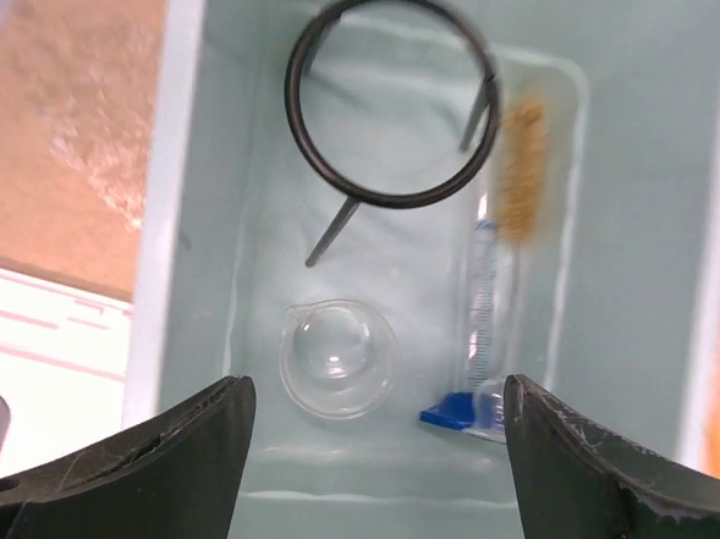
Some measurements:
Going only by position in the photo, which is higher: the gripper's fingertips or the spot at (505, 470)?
In the photo, the gripper's fingertips appear higher than the spot at (505, 470).
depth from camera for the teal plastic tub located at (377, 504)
11.3in or so.
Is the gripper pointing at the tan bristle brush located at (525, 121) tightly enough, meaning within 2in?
No
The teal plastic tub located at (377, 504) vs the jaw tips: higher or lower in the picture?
The teal plastic tub located at (377, 504) is lower in the picture.
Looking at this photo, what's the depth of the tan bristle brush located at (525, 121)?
Roughly 12.6in.
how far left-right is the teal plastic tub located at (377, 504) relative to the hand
I'd say 0.3in to the left.
